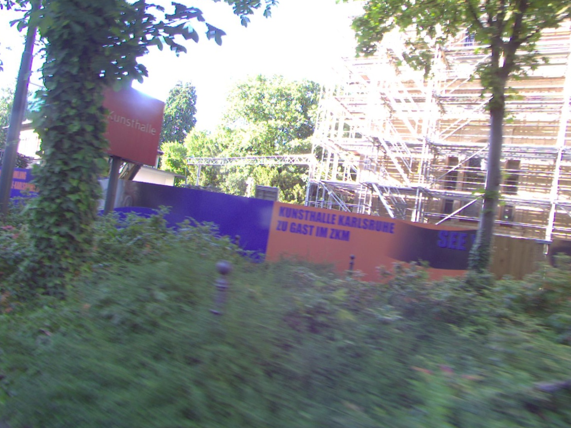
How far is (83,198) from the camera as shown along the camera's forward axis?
14.2 feet

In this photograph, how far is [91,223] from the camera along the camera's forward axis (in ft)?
14.7

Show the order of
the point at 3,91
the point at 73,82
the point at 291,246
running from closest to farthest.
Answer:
the point at 73,82, the point at 291,246, the point at 3,91

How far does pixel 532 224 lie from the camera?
17294mm

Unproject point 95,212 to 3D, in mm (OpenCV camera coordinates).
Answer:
(-1963, -12, 4467)

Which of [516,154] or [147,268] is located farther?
[516,154]

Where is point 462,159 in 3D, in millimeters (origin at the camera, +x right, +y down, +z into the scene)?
(8481, -2490, 19052)

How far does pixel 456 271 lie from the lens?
27.4 feet

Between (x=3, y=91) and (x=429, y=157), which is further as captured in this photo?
(x=3, y=91)

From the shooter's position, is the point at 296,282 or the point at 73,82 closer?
the point at 73,82

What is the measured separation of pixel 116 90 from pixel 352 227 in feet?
18.7

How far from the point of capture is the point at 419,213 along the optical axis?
56.3ft

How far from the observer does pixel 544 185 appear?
676 inches

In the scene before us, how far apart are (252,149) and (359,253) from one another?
121 feet

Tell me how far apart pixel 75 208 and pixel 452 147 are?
16513mm

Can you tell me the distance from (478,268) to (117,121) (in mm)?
7399

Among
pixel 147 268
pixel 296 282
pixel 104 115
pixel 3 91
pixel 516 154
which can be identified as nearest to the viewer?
pixel 104 115

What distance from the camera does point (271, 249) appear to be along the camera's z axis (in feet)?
31.8

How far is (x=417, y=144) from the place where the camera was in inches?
717

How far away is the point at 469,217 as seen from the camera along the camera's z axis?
19.1 m

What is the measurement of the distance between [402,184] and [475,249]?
1348 centimetres

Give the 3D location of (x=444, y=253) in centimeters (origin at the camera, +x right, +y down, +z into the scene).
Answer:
(342, 81, 853)

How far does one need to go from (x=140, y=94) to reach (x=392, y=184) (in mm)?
14597
